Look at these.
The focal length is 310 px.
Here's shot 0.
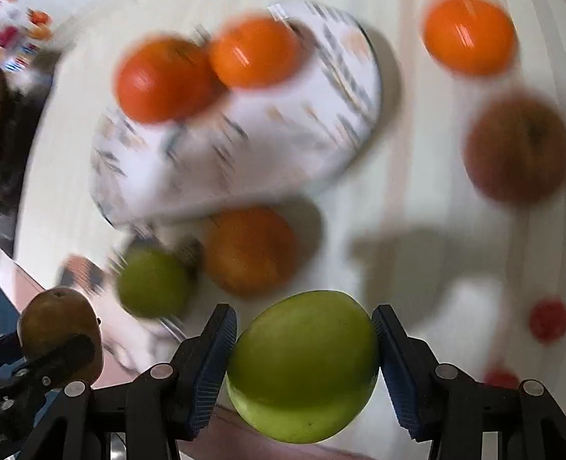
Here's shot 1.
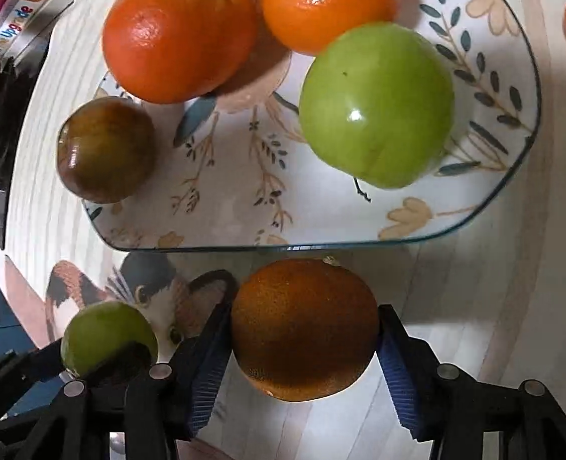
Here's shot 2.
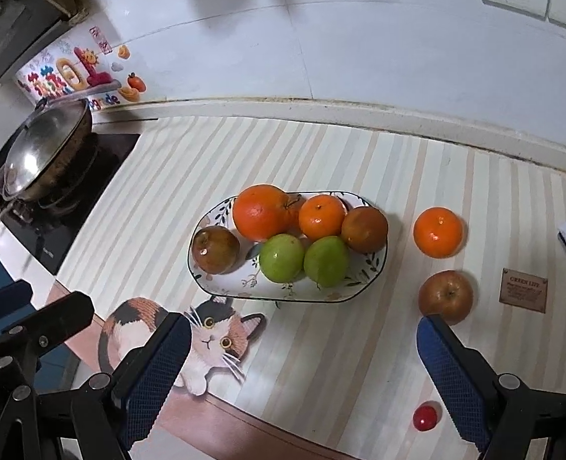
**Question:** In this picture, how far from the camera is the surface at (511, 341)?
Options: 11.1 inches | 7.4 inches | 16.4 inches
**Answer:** 11.1 inches

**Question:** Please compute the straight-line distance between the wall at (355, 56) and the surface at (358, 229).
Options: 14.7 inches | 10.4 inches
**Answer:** 10.4 inches

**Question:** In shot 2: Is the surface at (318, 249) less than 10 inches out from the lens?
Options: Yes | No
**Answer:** No

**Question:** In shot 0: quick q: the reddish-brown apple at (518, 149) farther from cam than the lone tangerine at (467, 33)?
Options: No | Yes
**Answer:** No

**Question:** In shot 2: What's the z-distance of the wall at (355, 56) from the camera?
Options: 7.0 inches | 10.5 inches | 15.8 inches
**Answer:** 15.8 inches

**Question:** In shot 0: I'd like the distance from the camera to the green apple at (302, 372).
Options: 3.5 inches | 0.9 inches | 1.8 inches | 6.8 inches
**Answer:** 3.5 inches

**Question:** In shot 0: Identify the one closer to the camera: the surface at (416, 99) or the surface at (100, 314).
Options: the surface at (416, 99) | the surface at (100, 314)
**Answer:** the surface at (416, 99)

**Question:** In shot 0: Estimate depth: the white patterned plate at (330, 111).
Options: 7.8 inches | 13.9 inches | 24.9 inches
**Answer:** 7.8 inches

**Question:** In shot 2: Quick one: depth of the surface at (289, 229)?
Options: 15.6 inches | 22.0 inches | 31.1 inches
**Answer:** 15.6 inches

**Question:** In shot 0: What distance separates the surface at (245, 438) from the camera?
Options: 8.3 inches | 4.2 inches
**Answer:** 8.3 inches

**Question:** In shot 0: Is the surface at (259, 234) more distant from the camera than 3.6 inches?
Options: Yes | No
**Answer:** Yes

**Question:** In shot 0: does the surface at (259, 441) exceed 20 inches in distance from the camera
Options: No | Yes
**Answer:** No

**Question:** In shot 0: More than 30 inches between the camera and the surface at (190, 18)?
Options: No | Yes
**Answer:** No

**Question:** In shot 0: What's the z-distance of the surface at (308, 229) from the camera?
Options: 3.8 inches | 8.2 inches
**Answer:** 8.2 inches

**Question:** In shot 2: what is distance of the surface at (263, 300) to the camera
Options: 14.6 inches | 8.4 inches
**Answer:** 14.6 inches

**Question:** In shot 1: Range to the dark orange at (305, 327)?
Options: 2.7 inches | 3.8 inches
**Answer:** 3.8 inches

